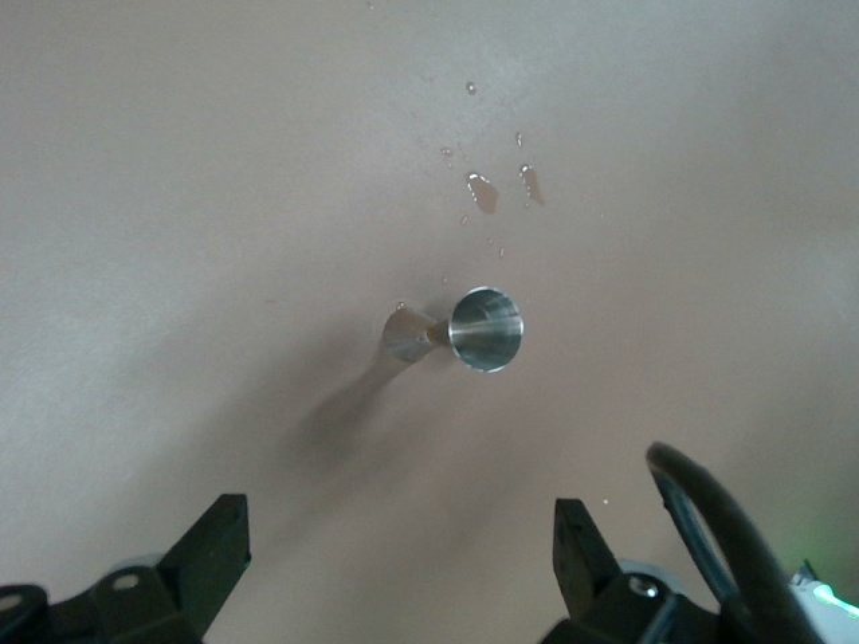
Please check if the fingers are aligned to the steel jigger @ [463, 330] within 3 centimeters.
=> no
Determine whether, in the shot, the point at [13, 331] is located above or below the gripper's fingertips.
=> above
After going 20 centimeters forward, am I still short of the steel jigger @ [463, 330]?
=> no
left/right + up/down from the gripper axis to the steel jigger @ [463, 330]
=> right 2.8 centimeters, then up 4.7 centimeters
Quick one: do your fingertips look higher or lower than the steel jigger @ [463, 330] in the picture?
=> lower
